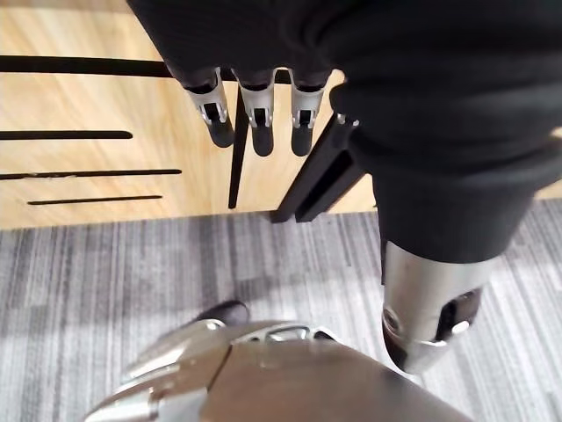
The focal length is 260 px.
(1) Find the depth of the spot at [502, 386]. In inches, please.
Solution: 28.6 in
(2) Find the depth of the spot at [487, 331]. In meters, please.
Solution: 0.778 m
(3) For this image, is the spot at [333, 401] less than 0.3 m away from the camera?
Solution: yes
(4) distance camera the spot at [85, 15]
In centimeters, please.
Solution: 20.1 cm
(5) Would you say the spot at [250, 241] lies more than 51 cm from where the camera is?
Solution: yes
